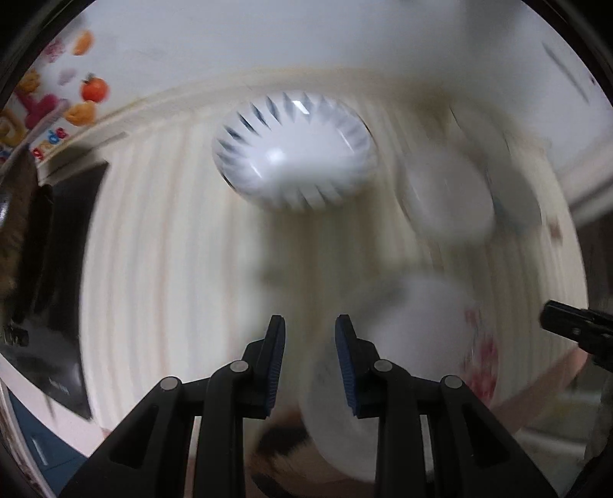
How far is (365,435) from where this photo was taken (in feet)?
0.644

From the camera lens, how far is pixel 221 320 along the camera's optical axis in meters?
0.246

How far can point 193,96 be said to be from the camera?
27.0 cm

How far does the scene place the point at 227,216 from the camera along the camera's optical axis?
276 mm

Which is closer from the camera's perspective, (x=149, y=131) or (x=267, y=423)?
(x=267, y=423)

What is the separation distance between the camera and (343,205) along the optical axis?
0.953ft

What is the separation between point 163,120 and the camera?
0.285 meters

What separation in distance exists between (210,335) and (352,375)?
217mm

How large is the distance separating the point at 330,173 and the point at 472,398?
0.291 m

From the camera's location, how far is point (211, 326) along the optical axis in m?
0.243

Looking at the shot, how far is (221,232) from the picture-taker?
0.270 m

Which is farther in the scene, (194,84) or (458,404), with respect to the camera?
(194,84)

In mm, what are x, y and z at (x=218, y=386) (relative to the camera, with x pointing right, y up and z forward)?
(-28, -40, 61)

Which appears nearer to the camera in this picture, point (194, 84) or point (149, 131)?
point (194, 84)

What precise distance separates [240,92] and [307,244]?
25.7cm

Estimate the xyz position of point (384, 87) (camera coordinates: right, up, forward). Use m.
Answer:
(0.123, 0.273, 0.290)

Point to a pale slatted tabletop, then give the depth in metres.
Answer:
(172, 230), 0.266 metres

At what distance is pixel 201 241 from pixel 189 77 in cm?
24.7
